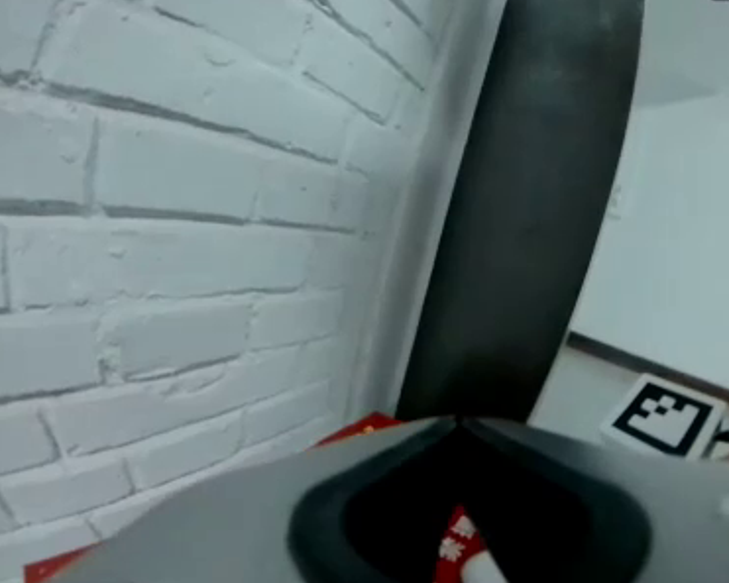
How far does the camera sit from the spot at pixel (346, 277), in millimetres? A rough figure will do. Tell me briefly. Answer: Roughly 340 mm.
Measure the spot at pixel (476, 191) to the spot at pixel (274, 34), straight line. Measure in millimetres. A rough figure will do. Tell me briefly. Answer: Around 282 mm.
For the spot at pixel (256, 230) and the spot at pixel (521, 146), which is farther from the camera? Answer in a sentence. Answer: The spot at pixel (521, 146) is farther.
The spot at pixel (274, 34) and the spot at pixel (476, 191): how much farther off is the second one, in millimetres? A rough figure will do. Tell me briefly. Answer: by 168 mm
Report the point-to-point distance between the spot at pixel (256, 230) and the spot at pixel (250, 238). Measure in millimetres. A rough figure will do. Tell me briefly. Answer: Estimated: 8 mm.
Give me the depth of the spot at pixel (319, 273). Measure in millimetres. A rough figure will do. Tell me briefly. Answer: 311 mm.
